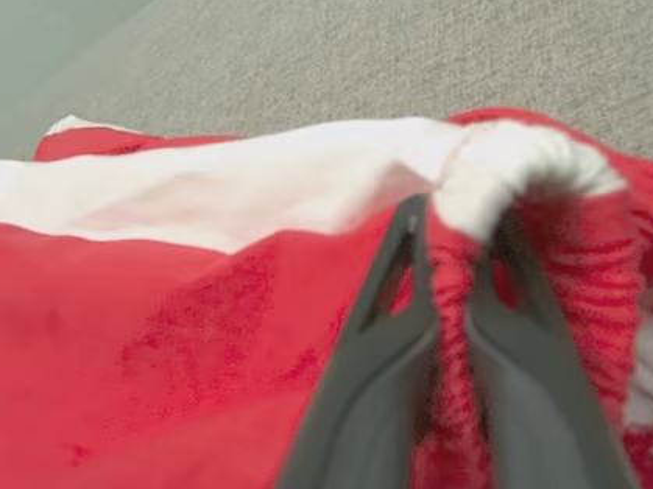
the spot at (608, 281) distance to camera	94 millimeters
far object the spot at (477, 64) vs the spot at (156, 103)	the spot at (156, 103)
distance the spot at (22, 66) to the spot at (592, 214)	906 millimeters
the spot at (592, 214) observed depth	93 millimeters
nearer item, the spot at (22, 66) vs the spot at (466, 102)	the spot at (466, 102)
the spot at (198, 122) depth (from camera)	269 millimeters
the spot at (198, 122) → the spot at (156, 103) length	47 millimeters
